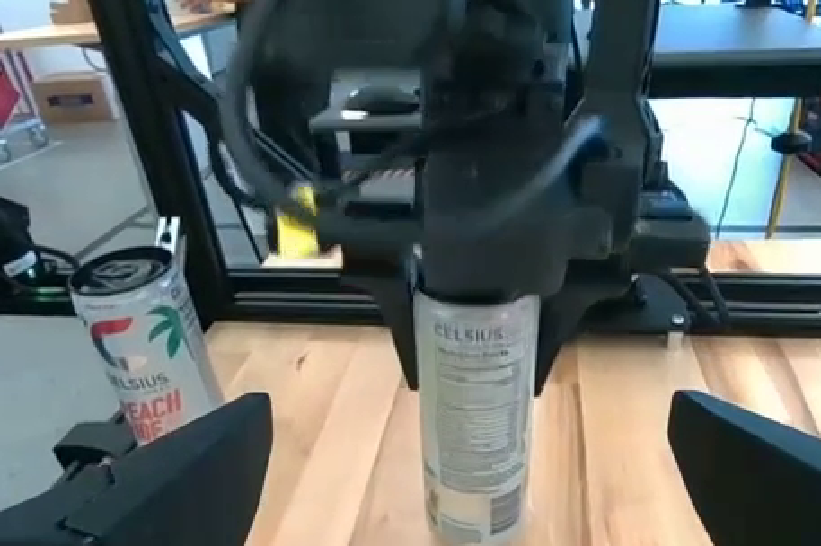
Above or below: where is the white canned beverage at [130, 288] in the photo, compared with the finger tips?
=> In the photo, the white canned beverage at [130, 288] is above the finger tips.
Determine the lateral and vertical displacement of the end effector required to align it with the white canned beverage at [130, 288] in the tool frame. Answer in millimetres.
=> Go 163 millimetres to the left and 39 millimetres down.
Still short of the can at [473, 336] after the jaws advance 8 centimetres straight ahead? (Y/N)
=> Y
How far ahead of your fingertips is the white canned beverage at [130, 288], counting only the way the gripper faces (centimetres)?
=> Around 19.3 centimetres forward.
